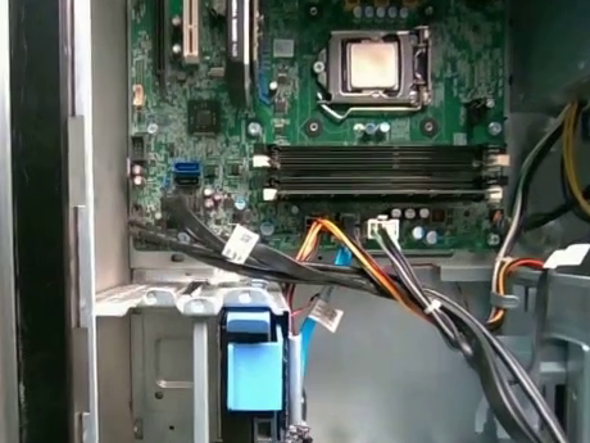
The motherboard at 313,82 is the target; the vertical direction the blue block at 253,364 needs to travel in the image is up.
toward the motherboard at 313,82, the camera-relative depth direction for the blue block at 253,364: farther
